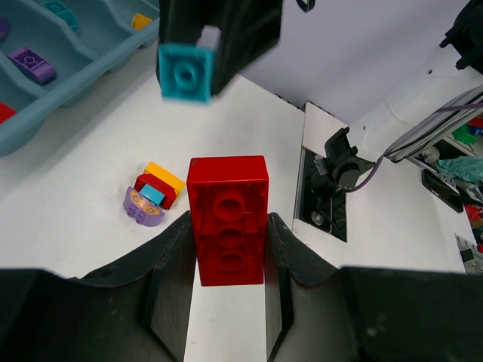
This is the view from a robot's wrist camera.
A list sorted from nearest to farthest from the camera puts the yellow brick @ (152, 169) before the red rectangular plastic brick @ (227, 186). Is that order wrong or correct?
wrong
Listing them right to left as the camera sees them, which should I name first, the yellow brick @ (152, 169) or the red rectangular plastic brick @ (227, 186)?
the red rectangular plastic brick
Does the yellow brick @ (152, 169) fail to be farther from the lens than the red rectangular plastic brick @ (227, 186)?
no
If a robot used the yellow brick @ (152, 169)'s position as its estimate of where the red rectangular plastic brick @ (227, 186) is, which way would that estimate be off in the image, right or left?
left
